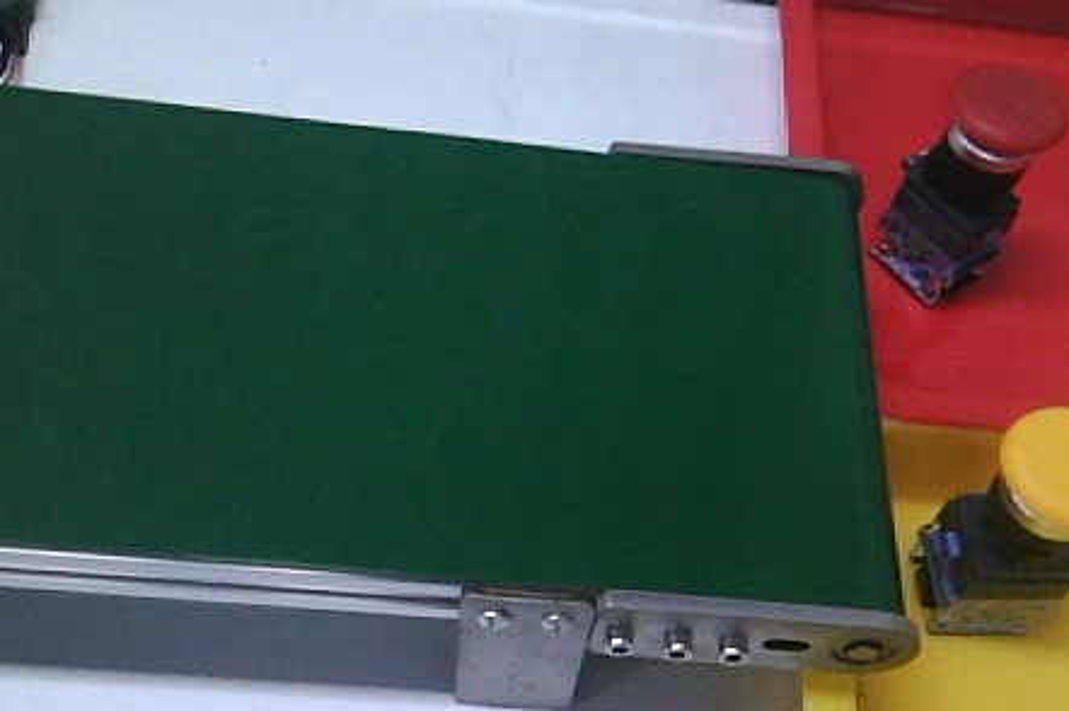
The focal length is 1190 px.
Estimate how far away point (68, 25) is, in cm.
46.6
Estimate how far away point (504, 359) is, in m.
0.32
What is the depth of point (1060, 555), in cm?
32.4
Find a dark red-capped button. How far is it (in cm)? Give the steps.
Location: (1009, 107)
Opposite edges: (954, 112), (1065, 112)
Size in pixels = 1065 - 954 = 111 px
Physical size ≈ 3.4 cm
Distance from the camera = focal length · physical size / size in pixels = 1190 · 3.4 / 111 = 36.5 cm
